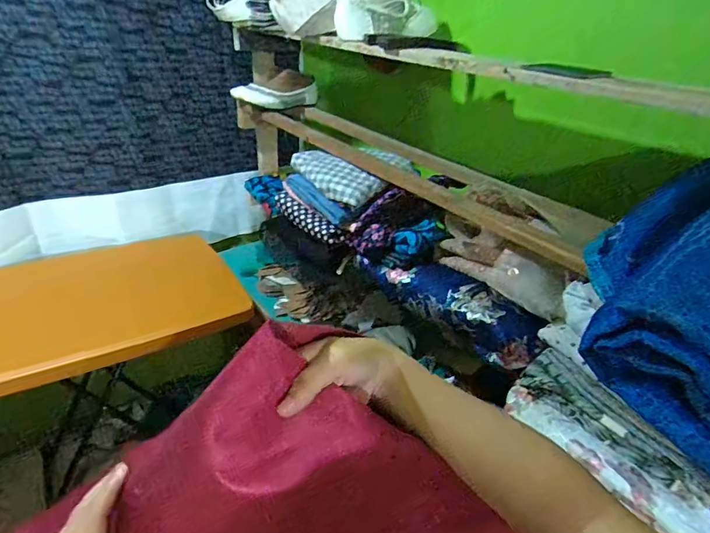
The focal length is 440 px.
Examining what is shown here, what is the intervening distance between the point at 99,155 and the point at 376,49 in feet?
2.66

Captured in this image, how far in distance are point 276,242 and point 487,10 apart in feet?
2.65

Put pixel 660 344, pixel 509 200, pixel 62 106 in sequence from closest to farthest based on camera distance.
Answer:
pixel 660 344
pixel 509 200
pixel 62 106

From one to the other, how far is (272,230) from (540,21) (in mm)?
789

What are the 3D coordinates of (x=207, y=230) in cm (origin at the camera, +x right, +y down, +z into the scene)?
(-50.4, -12.2, 148.7)

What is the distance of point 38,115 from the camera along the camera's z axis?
1.06 m

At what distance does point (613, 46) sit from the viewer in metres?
0.79

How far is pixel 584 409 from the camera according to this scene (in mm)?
592

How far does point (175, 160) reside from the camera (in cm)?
130.7

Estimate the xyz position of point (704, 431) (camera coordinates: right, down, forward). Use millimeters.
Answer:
(326, 154, 406)

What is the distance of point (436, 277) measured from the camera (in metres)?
0.82

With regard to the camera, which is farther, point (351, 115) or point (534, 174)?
point (351, 115)

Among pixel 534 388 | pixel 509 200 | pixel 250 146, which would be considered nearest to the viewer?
pixel 534 388

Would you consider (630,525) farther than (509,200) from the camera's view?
No

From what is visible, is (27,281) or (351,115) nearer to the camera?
(27,281)

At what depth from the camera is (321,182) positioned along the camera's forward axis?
3.048 ft

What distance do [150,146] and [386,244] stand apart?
806 millimetres

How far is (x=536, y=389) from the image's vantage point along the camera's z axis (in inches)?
24.74

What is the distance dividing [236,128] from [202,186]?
214 mm

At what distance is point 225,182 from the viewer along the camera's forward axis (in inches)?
55.78

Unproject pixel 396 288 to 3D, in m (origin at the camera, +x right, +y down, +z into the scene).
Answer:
(0.081, 0.043, 0.863)

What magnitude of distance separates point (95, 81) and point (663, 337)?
1279 mm

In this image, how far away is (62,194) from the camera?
1172mm
